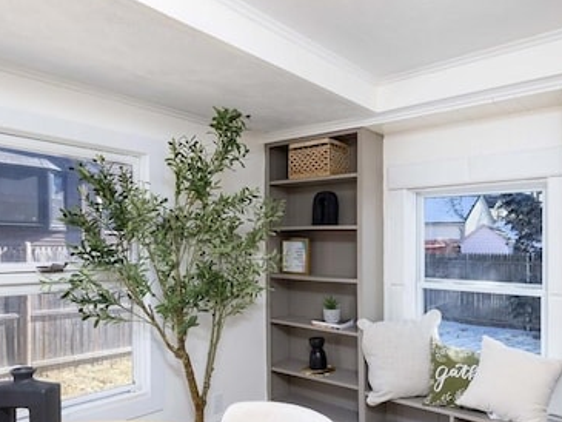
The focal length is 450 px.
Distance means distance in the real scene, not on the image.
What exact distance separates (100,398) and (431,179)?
232cm

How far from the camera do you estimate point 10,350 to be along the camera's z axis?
236 cm

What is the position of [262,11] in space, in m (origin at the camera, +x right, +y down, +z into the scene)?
(-0.07, -0.85, 2.03)

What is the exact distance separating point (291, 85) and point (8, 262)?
1.64 metres

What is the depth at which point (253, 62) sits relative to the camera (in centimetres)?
211

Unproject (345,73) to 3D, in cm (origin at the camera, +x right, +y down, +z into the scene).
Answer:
(37, -76, 252)

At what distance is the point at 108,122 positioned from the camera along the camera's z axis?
8.80 ft

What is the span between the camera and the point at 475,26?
6.65ft

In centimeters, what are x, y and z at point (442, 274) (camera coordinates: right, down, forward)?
(107, 42, 285)

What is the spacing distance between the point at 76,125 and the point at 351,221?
177 cm

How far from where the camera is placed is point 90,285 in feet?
8.27

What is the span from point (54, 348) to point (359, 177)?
198 centimetres

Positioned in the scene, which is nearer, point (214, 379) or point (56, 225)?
point (56, 225)

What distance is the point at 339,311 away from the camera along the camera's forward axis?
307 centimetres

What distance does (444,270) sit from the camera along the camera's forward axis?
2846 mm

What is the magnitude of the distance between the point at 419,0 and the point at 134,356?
244 cm

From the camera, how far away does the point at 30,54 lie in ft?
7.08

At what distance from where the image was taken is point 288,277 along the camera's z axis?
327 cm

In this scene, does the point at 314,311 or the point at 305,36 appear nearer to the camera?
the point at 305,36

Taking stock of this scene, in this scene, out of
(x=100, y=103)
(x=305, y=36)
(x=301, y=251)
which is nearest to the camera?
(x=305, y=36)

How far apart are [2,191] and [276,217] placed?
1.35 m

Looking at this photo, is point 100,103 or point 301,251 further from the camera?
point 301,251

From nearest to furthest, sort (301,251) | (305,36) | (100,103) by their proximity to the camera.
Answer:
1. (305,36)
2. (100,103)
3. (301,251)
